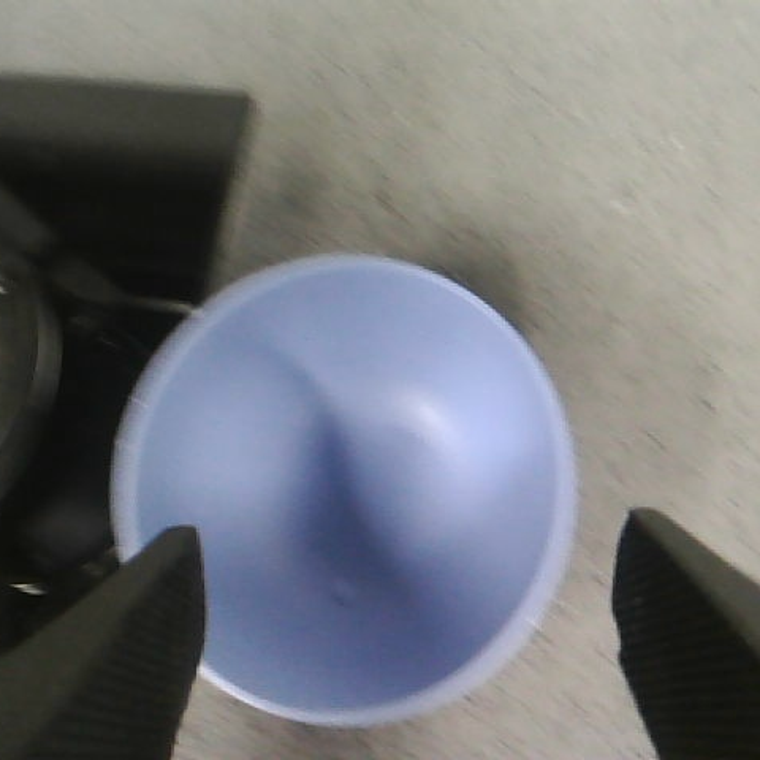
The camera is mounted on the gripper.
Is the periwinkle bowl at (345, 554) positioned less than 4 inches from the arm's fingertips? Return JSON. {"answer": false}
